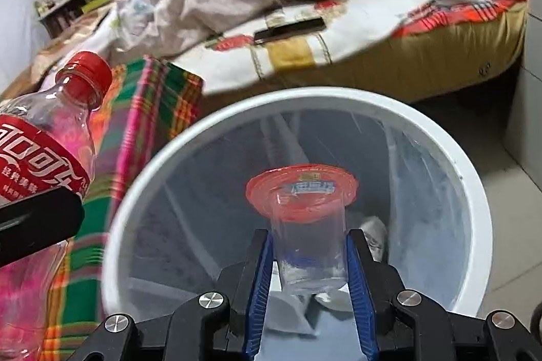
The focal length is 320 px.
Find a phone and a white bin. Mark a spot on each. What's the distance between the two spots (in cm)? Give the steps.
Phone: pixel (307, 26), depth ≈ 63.1 cm
White bin: pixel (190, 204), depth ≈ 25.0 cm
Difference in the image plane ≈ 34.0 cm
Depth difference = 63.1 - 25.0 = 38.1 cm
Straight-line distance = sqrt(difference in the image plane^2 + depth difference^2) = sqrt(34.0^2 + 38.1^2) = 51.1 cm
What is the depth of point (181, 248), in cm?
24.1
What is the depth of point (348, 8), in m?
0.67
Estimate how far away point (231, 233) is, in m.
0.28
